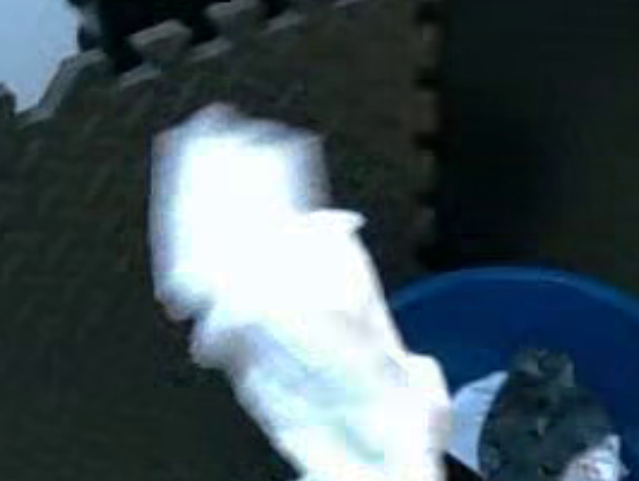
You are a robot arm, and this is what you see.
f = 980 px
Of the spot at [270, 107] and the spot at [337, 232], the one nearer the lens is the spot at [337, 232].
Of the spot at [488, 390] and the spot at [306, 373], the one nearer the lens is the spot at [306, 373].
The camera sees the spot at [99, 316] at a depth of 610 millimetres.
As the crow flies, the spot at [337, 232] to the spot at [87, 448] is 620 millimetres.
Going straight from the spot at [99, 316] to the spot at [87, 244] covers 53 millimetres.
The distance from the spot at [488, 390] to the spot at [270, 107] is 353 millimetres.
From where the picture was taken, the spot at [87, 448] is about 659 millimetres away.
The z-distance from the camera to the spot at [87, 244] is 583 millimetres.
